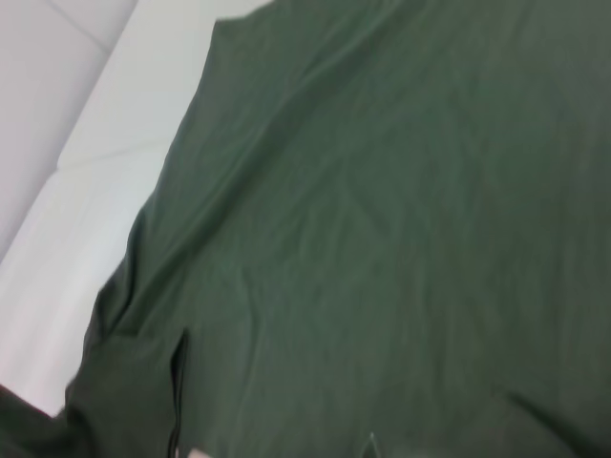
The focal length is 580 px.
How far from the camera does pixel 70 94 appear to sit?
3.165 feet

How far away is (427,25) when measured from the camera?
45.9 centimetres

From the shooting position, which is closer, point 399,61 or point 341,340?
point 341,340

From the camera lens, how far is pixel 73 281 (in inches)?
25.86

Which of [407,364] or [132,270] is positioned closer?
[407,364]

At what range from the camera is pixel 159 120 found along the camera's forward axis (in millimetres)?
724

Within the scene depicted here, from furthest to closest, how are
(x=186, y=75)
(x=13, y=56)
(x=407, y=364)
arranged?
(x=13, y=56) → (x=186, y=75) → (x=407, y=364)

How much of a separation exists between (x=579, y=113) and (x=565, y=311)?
0.119 meters

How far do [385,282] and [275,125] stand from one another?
0.756ft

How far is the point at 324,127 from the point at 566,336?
273 millimetres

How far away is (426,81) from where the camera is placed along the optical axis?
427 mm

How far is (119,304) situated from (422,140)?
0.317m

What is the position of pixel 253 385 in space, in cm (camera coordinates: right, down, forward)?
(-3.8, 10.2, 38.8)

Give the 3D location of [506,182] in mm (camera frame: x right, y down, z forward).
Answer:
(113, -29, 335)

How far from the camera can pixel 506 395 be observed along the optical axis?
27.5 cm

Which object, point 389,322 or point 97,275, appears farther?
point 97,275

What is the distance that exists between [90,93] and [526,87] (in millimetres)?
822

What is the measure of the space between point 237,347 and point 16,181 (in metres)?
0.647

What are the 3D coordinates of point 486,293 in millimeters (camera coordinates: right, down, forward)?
(93, 32, 309)

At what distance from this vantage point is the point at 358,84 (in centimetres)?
48.1

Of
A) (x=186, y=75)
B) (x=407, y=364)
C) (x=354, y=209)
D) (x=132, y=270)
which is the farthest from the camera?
(x=186, y=75)

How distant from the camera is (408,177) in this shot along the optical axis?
1.275 feet

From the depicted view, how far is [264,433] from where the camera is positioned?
0.361 m
